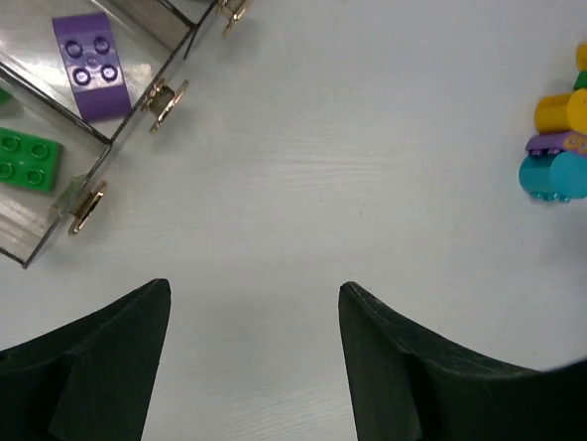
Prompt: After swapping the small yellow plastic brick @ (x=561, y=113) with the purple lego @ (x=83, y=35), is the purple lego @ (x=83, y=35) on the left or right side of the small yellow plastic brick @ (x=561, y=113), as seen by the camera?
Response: right

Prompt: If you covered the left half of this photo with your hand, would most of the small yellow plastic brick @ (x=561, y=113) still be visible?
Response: yes

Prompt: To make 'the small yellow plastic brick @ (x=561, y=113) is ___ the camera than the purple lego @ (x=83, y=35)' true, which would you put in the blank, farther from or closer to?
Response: farther from

